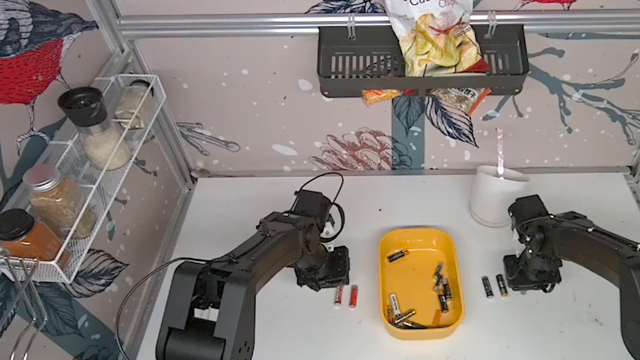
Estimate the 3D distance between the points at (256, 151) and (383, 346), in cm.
61.6
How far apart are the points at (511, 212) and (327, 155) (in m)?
0.551
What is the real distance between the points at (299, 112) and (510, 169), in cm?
52.0
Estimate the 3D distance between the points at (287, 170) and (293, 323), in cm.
46.1
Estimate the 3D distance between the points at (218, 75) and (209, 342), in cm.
73.8
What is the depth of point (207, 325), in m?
0.549
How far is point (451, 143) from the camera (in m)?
1.241
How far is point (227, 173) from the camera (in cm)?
126.9
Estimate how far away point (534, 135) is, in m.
1.220
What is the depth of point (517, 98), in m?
1.144
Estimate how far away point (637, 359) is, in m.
0.572
